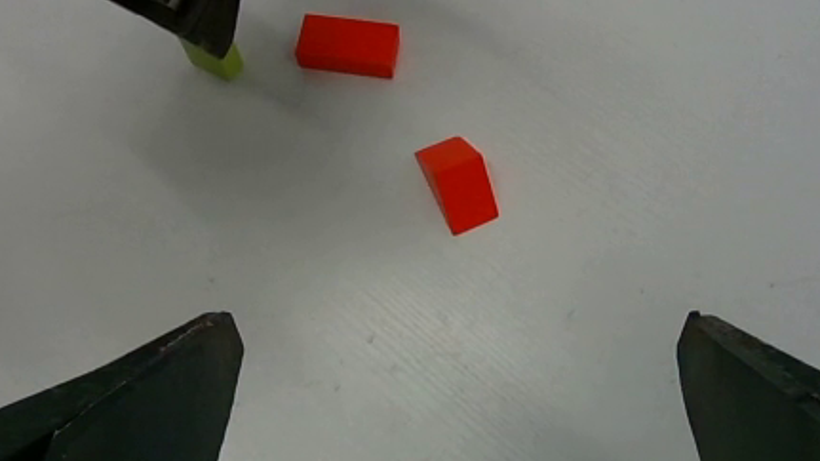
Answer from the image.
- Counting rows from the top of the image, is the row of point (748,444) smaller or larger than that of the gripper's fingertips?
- The row number is larger for point (748,444).
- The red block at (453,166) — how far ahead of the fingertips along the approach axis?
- Around 16.7 centimeters to go.
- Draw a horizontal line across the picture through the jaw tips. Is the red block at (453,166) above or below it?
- The red block at (453,166) appears above the jaw tips in the picture.
